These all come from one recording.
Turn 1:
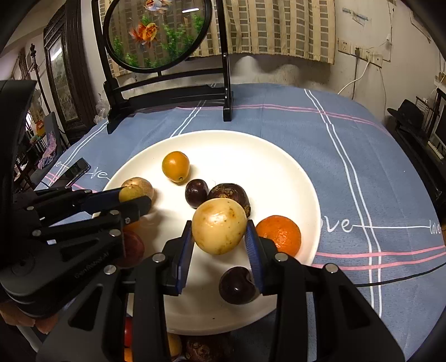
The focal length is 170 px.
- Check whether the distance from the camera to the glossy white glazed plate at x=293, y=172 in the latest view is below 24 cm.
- Yes.
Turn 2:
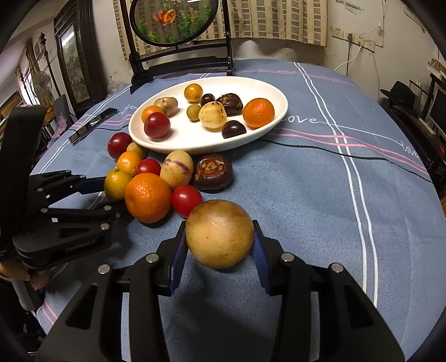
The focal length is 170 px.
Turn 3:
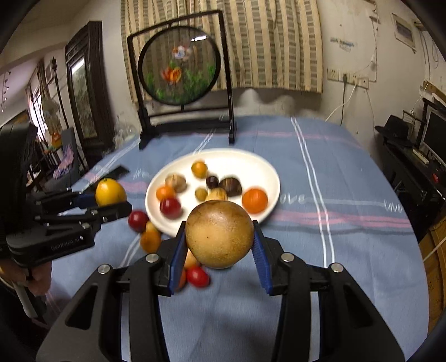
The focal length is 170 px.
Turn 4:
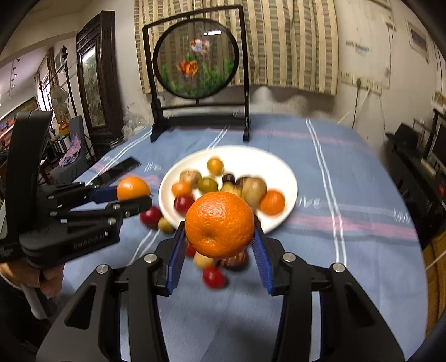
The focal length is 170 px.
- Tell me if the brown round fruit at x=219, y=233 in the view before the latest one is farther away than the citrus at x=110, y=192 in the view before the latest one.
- No.
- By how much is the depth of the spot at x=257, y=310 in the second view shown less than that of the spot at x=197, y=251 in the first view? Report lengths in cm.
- 6.3 cm.
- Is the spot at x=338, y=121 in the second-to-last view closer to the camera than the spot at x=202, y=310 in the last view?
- No.
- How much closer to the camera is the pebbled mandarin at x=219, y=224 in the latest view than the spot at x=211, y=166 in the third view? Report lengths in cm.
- 30.9 cm.
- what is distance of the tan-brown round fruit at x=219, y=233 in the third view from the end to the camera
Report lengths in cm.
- 9.2 cm.
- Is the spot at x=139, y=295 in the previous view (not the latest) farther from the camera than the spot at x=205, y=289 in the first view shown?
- No.
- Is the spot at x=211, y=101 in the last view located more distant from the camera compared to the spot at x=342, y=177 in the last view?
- Yes.
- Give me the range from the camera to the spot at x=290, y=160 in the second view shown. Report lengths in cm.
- 18.2 cm.
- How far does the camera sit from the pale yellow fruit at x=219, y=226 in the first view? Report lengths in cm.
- 9.5 cm.
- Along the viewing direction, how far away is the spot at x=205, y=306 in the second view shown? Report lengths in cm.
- 10.1 cm.
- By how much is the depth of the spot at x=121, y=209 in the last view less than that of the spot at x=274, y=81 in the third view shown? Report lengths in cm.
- 76.6 cm.
